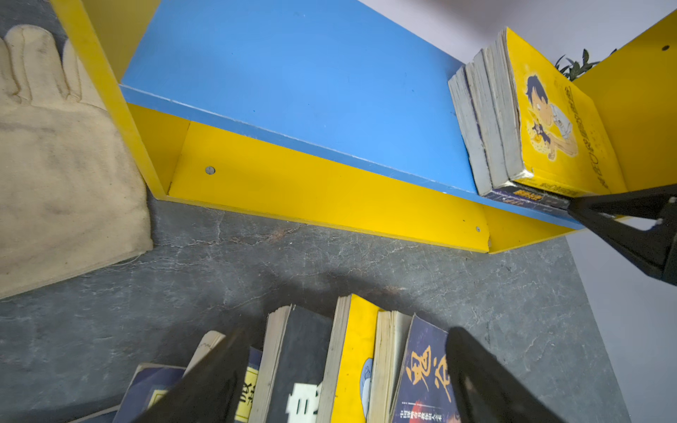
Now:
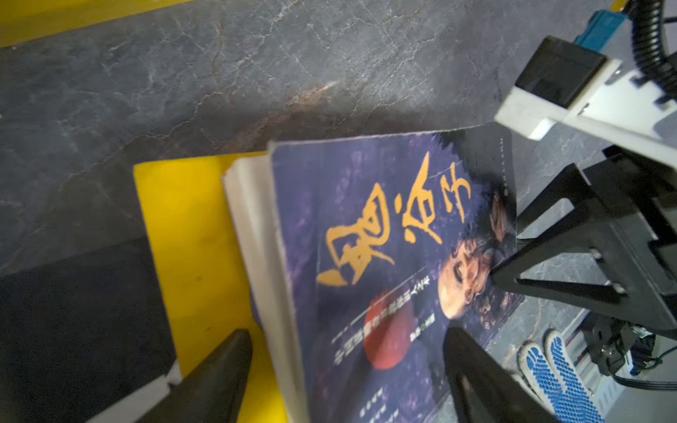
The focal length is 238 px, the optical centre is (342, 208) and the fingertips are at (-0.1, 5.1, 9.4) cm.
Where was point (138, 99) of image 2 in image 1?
[332, 258]
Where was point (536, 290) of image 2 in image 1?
out of view
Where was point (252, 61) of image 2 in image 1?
[376, 263]
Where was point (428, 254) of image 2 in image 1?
[443, 402]
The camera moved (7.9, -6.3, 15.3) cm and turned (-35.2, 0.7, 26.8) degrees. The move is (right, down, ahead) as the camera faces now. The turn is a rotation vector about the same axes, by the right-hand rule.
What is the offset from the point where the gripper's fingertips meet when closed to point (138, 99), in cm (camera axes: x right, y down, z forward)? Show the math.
Same point in image 1: (332, 258)
Lens distortion: small
Corrected for the turn = (332, 258) rotated by (35.2, -0.7, -26.8) degrees = (317, 111)
Shift in x = 317 − 138 = 179 px
Pixels from centre = 317 − 342 = -25 px
Depth = (focal length × move right − pixels from centre × move ahead) ÷ shift = (238 × 7.9 − (-25) × 15.3) ÷ 179 = (1880.2 − (-382.5)) ÷ 179 = 2262.7 ÷ 179 = 12.6 cm
Right of the camera ≈ -10.9 cm
Down from the camera ≈ -5.4 cm
Offset = (right, down, depth) − fingertips = (-10.9, -5.4, 12.6) − (-0.1, 5.1, 9.4) = (-10.8, -10.5, 3.2) cm
Is that point where the fingertips would close? no
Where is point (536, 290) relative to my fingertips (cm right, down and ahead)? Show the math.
Same point in image 1: out of view, so can't triangulate
Depth ≈ 16.1 cm
Right of the camera ≈ 13.2 cm
Down from the camera ≈ 5.2 cm
Offset = (right, down, depth) − fingertips = (13.2, 5.2, 16.1) − (-0.1, 5.1, 9.4) = (13.3, 0.1, 6.7) cm
Is that point where the fingertips would close? no
